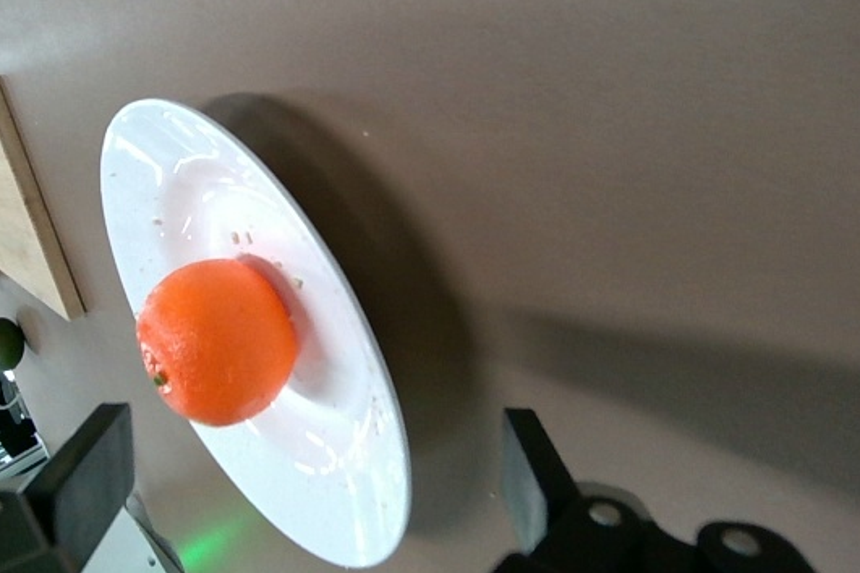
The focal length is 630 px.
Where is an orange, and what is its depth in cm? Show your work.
Pixel: (217, 340)
Endpoints: (180, 267), (253, 414)
Size in the image = √((253 − 180)² + (414 − 267)²) = 164 px
True size ≈ 7.0 cm
Depth = focal length × true size ÷ size in the image = 630 × 7.0 ÷ 164 = 26.9 cm
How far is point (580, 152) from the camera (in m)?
0.156
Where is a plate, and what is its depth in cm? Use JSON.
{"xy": [321, 458], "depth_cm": 30.2}
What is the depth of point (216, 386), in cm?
25.5
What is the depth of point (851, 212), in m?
0.119
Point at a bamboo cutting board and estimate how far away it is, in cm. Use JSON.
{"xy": [23, 248], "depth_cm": 62.2}
